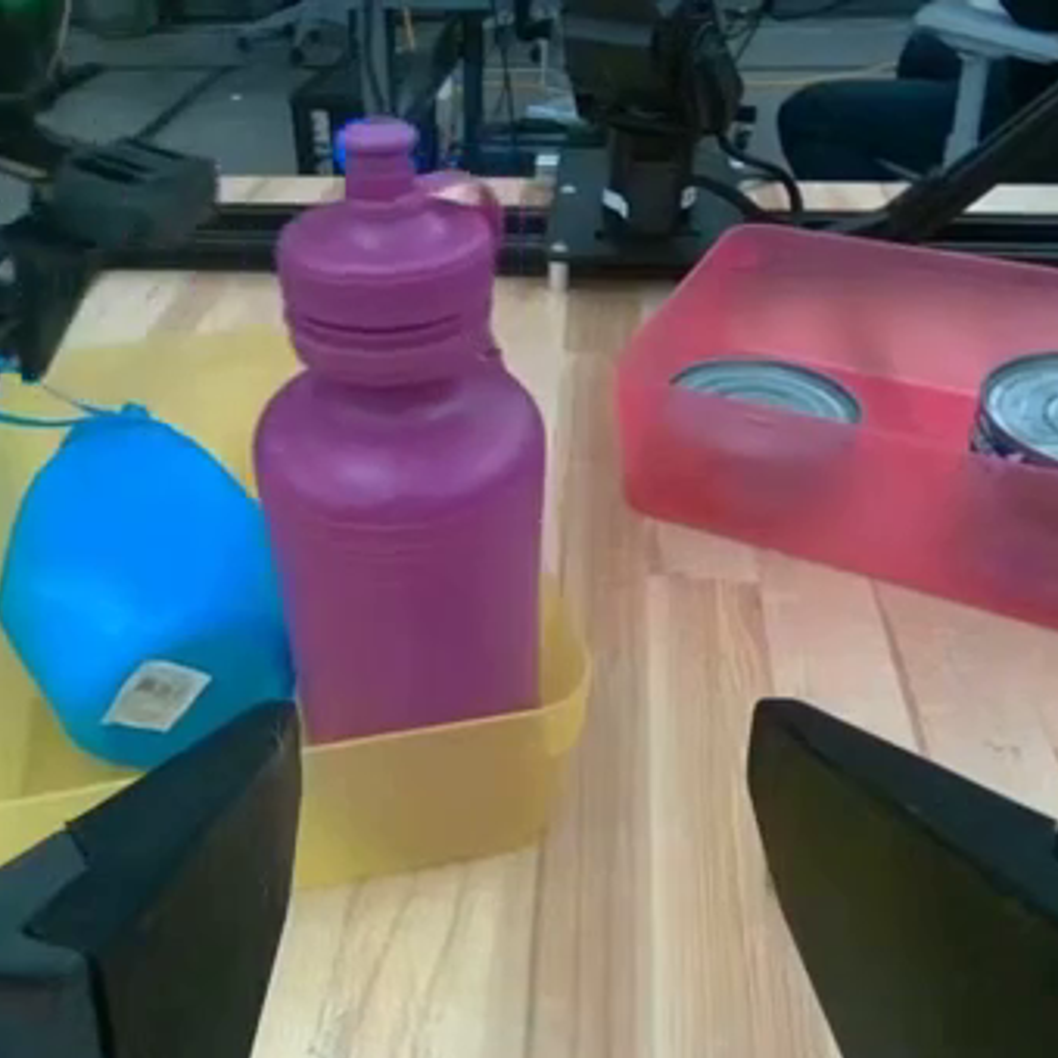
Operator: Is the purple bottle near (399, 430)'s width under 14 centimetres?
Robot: yes
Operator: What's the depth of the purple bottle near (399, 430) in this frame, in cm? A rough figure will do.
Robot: 24 centimetres
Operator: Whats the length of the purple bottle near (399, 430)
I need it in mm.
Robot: 154 millimetres
